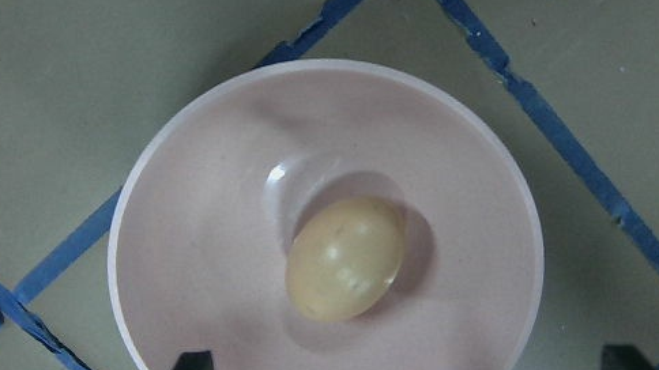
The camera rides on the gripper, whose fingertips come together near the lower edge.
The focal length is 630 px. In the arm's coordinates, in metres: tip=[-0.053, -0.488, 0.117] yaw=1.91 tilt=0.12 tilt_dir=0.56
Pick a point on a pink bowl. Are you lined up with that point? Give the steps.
Pink bowl: pixel (287, 138)
Going straight down, the gripper lands at: (379, 237)
Error right in the picture ≈ -0.036 m
Error up in the picture ≈ 0.035 m
Picture right, in the arm's axes = (cos(yaw), sin(yaw)) = (cos(1.91), sin(1.91)) = (-0.333, 0.943)
Picture up, in the arm's axes = (-sin(yaw), cos(yaw)) = (-0.943, -0.333)
Move = error right × picture right + error up × picture up = -0.036 × (-0.333, 0.943) + 0.035 × (-0.943, -0.333) = (-0.021, -0.046) m
Goal = tip + move = (-0.053, -0.488) + (-0.021, -0.046) = (-0.074, -0.534) m
Distance to move = √((-0.021)² + (-0.046)²) = 0.051 m
Lined up (within 0.02 m)? 0.051 ≥ 0.02, so no
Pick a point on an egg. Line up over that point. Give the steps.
Egg: pixel (345, 259)
Going straight down, the gripper lands at: (379, 237)
Error right in the picture ≈ -0.014 m
Error up in the picture ≈ -0.007 m
Picture right, in the arm's axes = (cos(yaw), sin(yaw)) = (cos(1.91), sin(1.91)) = (-0.333, 0.943)
Picture up, in the arm's axes = (-sin(yaw), cos(yaw)) = (-0.943, -0.333)
Move = error right × picture right + error up × picture up = -0.014 × (-0.333, 0.943) + (-0.007) × (-0.943, -0.333) = (0.011, -0.011) m
Goal = tip + move = (-0.053, -0.488) + (0.011, -0.011) = (-0.042, -0.499) m
Distance to move = √(0.011² + (-0.011)²) = 0.016 m
Lined up to begin with (within 0.02 m)? 0.016 < 0.02, so yes
